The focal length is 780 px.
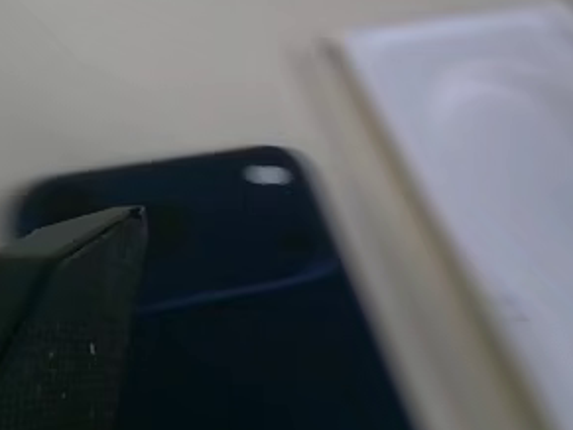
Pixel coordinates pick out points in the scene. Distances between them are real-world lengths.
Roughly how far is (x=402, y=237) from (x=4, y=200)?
9.9cm

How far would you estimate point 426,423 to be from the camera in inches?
6.80

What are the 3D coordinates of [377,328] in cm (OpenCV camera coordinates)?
(2.2, 2.7, 18.6)

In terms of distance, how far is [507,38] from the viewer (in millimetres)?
265

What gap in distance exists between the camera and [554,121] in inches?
9.53

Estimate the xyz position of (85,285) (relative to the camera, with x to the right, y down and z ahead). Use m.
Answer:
(-0.021, 0.007, 0.083)

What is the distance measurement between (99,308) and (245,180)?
120 mm

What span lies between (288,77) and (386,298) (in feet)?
0.267

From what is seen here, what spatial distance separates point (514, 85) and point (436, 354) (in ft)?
0.356

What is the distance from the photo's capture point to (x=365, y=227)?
0.673 feet

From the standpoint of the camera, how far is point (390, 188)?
0.215 m

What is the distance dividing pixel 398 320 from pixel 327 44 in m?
0.104

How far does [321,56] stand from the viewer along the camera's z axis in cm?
24.7

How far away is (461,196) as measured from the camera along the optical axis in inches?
8.50

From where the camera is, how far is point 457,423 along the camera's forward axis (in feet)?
0.569

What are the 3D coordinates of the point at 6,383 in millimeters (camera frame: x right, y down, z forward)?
(-23, 14, 66)

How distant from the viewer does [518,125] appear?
0.239 meters

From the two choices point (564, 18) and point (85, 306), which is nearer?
point (85, 306)
